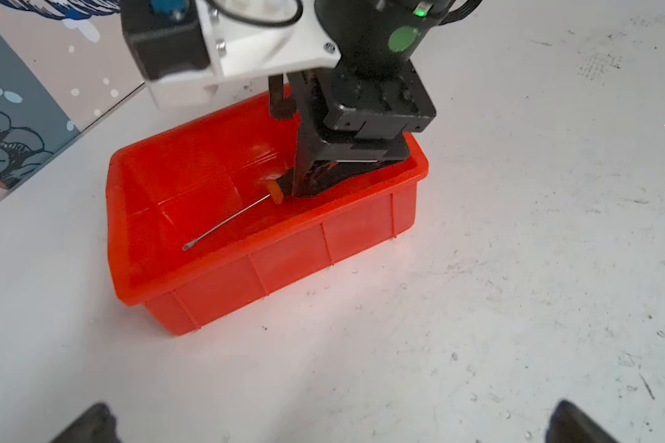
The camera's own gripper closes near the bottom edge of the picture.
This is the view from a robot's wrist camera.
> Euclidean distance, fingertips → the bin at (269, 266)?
0.183 meters
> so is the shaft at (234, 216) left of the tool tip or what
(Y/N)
Y
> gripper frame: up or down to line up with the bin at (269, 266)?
down
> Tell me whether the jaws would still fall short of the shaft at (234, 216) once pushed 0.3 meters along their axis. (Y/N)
N
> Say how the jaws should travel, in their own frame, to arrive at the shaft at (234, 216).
left by 0.069 meters, down by 0.086 meters, forward by 0.224 meters
